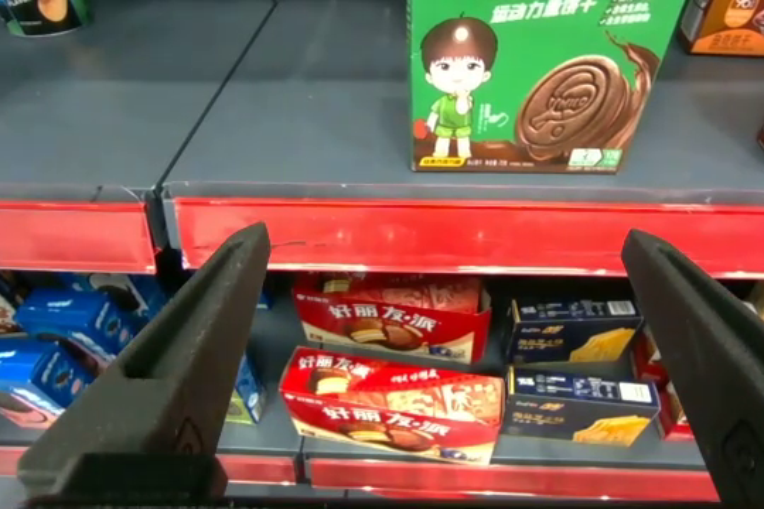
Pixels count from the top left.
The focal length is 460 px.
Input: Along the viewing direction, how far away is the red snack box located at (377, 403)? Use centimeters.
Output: The depth is 47.7 centimeters.
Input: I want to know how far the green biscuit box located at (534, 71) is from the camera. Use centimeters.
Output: Depth: 20.7 centimeters.
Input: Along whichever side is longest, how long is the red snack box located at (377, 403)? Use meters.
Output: Estimated 0.231 meters.
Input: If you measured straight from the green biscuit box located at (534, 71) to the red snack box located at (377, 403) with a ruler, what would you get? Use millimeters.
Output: Around 372 millimeters, point to point.
